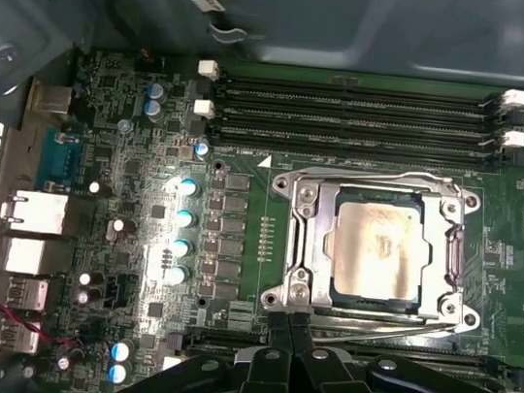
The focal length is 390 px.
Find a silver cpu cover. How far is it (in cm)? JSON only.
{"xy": [376, 239], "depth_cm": 17.8}
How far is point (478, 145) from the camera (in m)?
0.190
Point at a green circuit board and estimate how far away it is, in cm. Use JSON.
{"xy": [520, 251], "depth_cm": 18.5}
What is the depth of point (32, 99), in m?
0.169
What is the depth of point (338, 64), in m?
0.199
